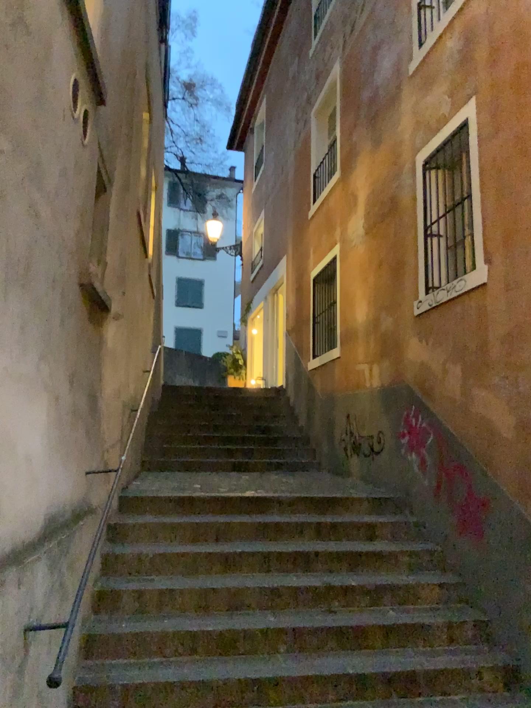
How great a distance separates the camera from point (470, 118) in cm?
437

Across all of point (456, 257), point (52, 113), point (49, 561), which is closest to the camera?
point (49, 561)

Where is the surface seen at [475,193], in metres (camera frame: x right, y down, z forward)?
(1.54, -1.11, 4.26)

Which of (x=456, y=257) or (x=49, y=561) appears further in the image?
(x=456, y=257)

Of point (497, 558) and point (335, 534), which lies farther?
point (335, 534)

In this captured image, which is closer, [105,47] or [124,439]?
[105,47]

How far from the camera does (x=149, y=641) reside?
3428 millimetres

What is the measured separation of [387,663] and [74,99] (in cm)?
368

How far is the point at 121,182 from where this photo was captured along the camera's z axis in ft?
16.3

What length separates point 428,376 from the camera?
191 inches

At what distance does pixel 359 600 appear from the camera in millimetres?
3898

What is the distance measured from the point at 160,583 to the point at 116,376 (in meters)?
1.74

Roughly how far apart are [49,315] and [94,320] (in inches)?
55.6

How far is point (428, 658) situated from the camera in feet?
11.3

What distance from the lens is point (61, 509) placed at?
10.0ft

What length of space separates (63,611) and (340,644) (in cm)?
174

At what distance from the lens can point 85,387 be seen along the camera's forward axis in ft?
13.4

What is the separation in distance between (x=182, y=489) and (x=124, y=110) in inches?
120

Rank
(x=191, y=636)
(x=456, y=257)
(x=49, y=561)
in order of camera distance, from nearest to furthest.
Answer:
(x=49, y=561)
(x=191, y=636)
(x=456, y=257)

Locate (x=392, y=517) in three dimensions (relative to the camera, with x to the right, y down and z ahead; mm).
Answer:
(1058, 1409, 4820)

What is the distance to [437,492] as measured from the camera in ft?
14.9

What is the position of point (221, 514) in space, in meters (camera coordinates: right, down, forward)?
(-0.33, 1.30, 4.53)

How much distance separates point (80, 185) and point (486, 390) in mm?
3041
